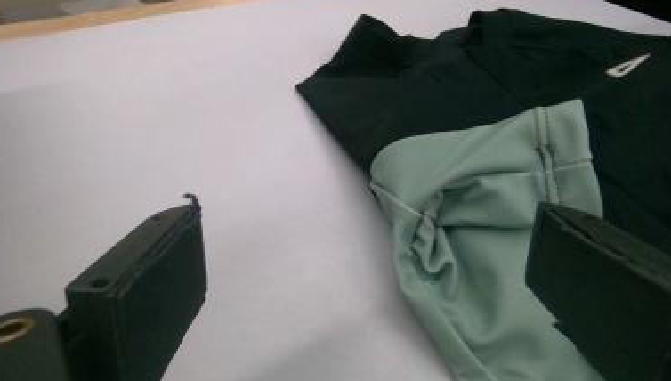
Query: Tell me the distance from the camera to the spot at column 162, row 291. (in cm) Return JSON.
Result: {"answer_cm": 7.4}
Query: More than 40 cm between the camera and the spot at column 182, row 56? Return JSON.
Result: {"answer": false}
Query: Depth-wise, the spot at column 273, row 57 or the spot at column 584, row 342: which comes first? Return JSON.
Result: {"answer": "spot at column 584, row 342"}
